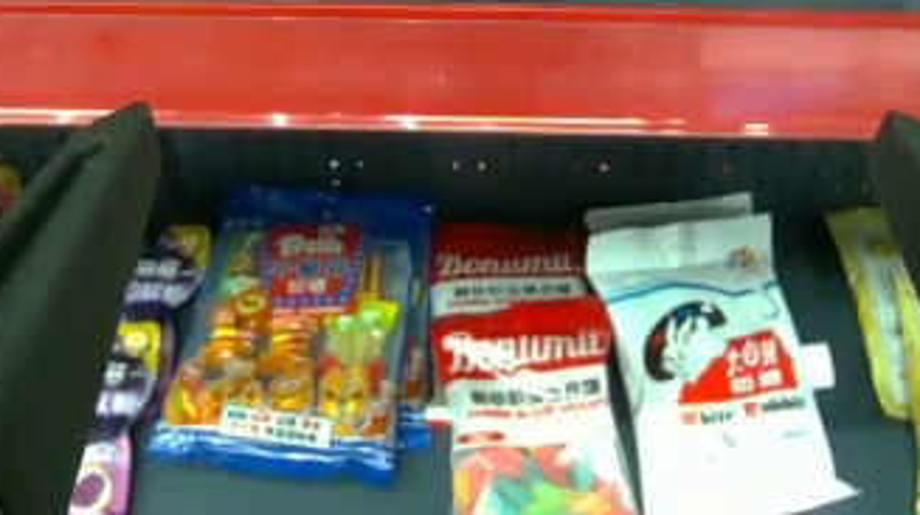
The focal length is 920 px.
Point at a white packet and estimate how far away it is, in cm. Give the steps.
Position in the image: (738, 460)
Edge pixels: (629, 390), (799, 350)
Apparent span = sqrt((799 - 629)**2 + (390 - 350)**2) = 175 px
True span ~ 12.2 cm
Distance = focal length * true span / apparent span = 920 * 12.2 / 175 = 64.1 cm
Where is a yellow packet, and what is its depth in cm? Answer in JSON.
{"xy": [862, 232], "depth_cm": 74.2}
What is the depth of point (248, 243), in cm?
70.5
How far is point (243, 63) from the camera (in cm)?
28.5
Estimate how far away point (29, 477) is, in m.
0.084
